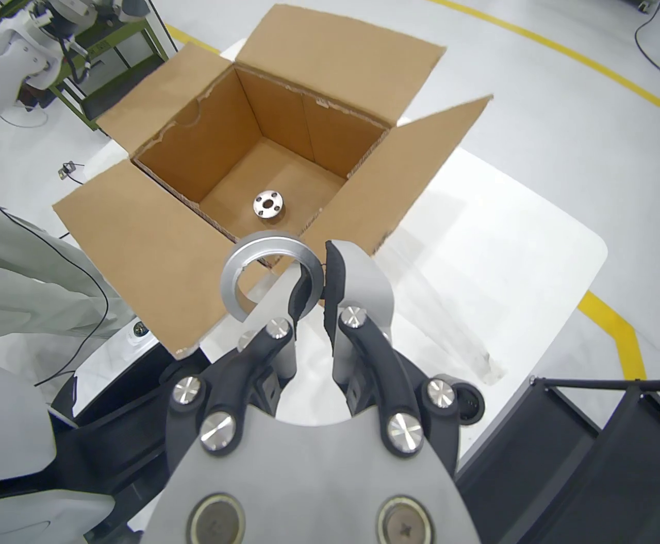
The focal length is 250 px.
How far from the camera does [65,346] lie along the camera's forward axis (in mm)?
1069

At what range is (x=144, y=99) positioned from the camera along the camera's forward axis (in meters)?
0.383

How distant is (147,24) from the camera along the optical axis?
1174mm

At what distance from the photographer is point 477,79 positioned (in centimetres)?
130.0

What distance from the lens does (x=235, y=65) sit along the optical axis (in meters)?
0.389

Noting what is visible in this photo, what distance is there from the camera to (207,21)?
178.1 cm

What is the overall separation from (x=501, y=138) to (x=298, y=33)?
124.7 cm

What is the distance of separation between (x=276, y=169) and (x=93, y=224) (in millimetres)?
314

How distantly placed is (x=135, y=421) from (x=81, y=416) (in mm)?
161

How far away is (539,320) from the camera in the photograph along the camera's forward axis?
13.60 inches

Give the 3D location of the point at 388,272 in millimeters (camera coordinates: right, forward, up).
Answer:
(107, 409, -16)

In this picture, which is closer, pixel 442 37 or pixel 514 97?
pixel 514 97

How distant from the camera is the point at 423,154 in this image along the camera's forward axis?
0.679 feet

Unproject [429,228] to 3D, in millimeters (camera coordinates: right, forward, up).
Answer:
(183, 421, 59)

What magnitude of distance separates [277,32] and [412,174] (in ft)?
1.201

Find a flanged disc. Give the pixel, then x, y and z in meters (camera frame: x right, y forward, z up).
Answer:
[268, 205], at (-0.102, 0.459, 0.108)

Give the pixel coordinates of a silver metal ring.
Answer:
(268,245)

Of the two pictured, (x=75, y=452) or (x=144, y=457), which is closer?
(x=75, y=452)

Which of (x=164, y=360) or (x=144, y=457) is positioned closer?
(x=144, y=457)
